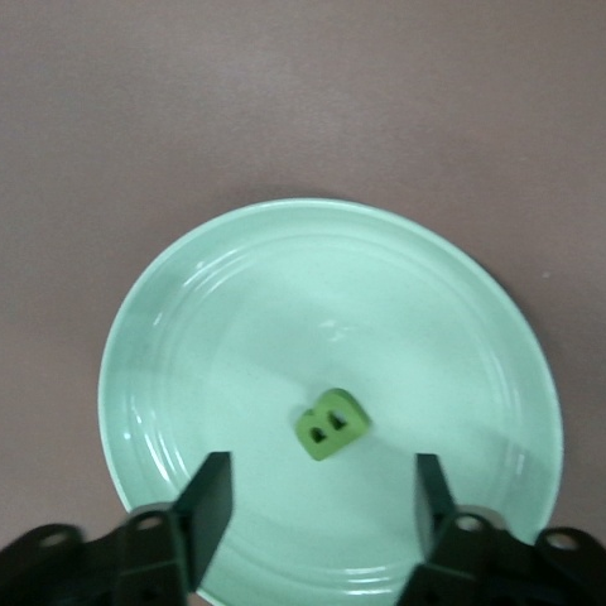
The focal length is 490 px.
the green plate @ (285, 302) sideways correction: 1.9cm left
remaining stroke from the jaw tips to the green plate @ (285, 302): 6.0cm
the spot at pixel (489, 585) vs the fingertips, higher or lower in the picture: lower
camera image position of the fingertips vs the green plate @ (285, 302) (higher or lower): lower
